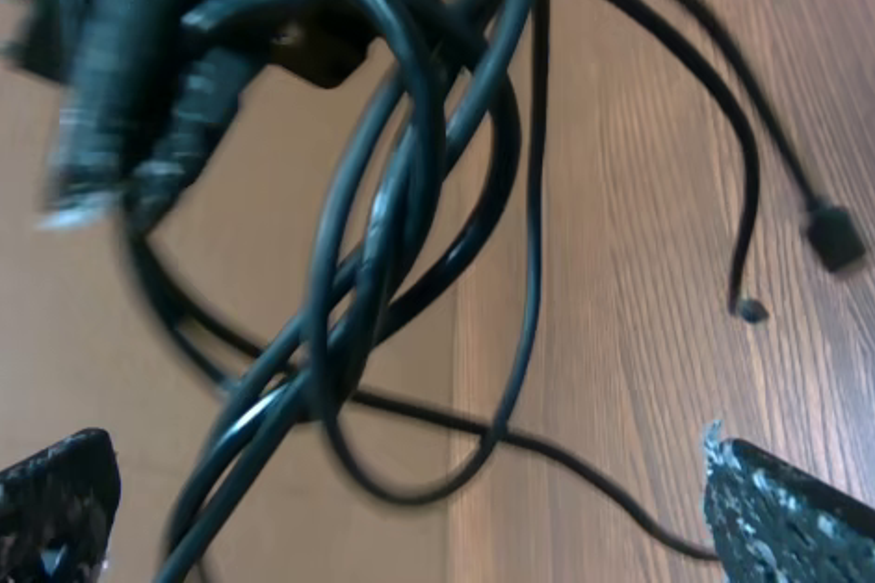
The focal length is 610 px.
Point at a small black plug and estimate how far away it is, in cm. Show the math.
Location: (831, 231)
Endpoints: (817, 208), (850, 266)
Apparent size = sqrt((850 - 817)^2 + (266 - 208)^2) = 67 px
Physical size: about 5.0 cm
Depth = focal length * physical size / apparent size = 610 * 5.0 / 67 = 45.5 cm
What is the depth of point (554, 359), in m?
0.627
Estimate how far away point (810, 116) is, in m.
0.481
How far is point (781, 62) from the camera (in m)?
0.517
